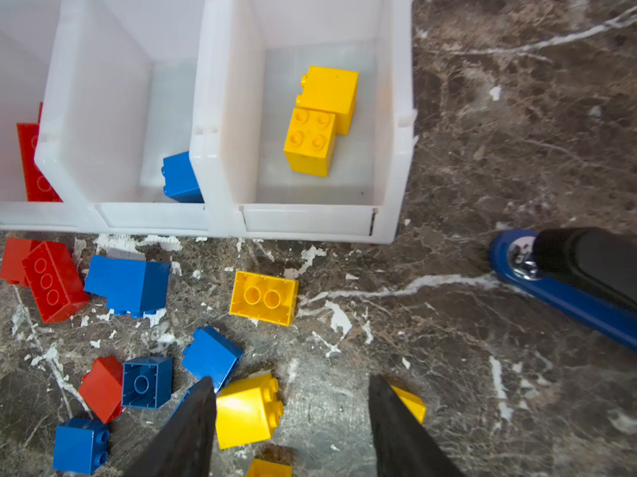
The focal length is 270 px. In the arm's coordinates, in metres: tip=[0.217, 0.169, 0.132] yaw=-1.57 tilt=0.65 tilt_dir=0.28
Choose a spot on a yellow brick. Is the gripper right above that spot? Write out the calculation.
Yellow brick: pixel (247, 408)
Spot straight below the gripper: (320, 330)
Gap right in the image: about -0.049 m
Gap up in the image: about -0.046 m
Image right, in the arm's axes = (cos(yaw), sin(yaw)) = (cos(-1.57), sin(-1.57)) = (0.001, -1.000)
Image up, in the arm's axes = (-sin(yaw), cos(yaw)) = (1.000, 0.001)
Move = gap right * image right + gap up * image up = -0.049 * (0.001, -1.000) + (-0.046) * (1.000, 0.001) = (-0.046, 0.049) m
New position = tip + move = (0.217, 0.169) + (-0.046, 0.049) = (0.171, 0.218) m
Length of the move = sqrt((-0.046)^2 + 0.049^2) = 0.067 m
Lined up (within 0.02 m)? 0.067 >= 0.02, so no
